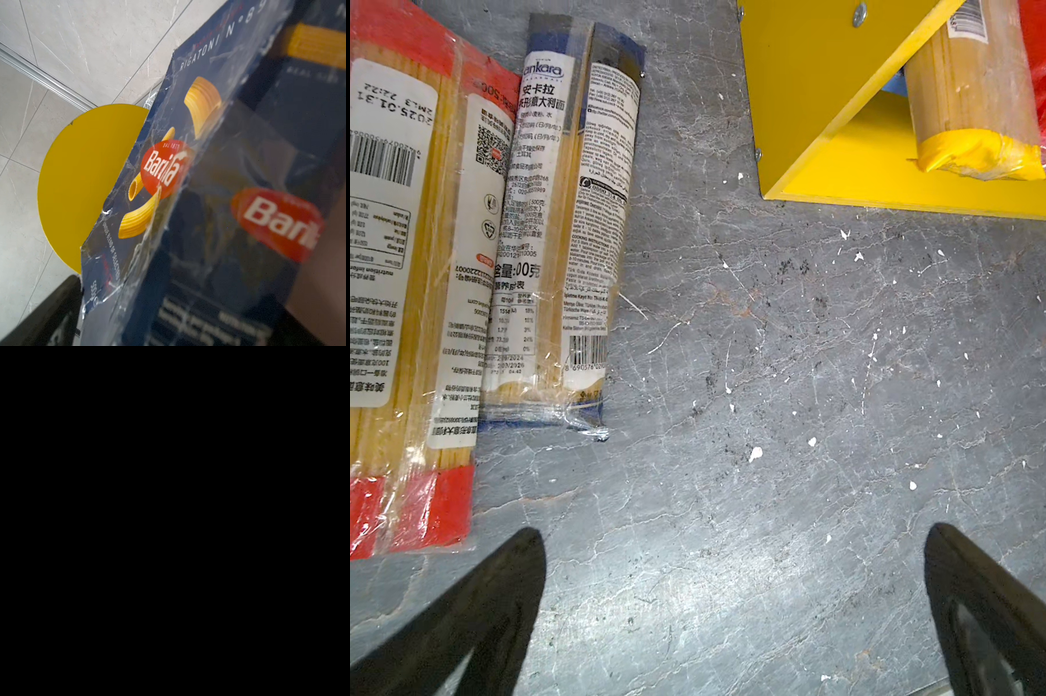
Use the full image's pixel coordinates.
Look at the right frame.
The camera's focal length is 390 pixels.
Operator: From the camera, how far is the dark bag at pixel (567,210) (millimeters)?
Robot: 249 millimeters
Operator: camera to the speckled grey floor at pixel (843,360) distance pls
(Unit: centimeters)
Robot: 33.7 centimeters
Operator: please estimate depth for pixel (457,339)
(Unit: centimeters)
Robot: 22.1 centimeters
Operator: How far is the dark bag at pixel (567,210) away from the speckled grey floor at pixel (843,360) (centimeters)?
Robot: 24.5 centimeters
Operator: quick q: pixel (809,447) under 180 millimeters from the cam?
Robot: no
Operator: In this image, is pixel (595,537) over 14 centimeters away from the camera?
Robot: yes
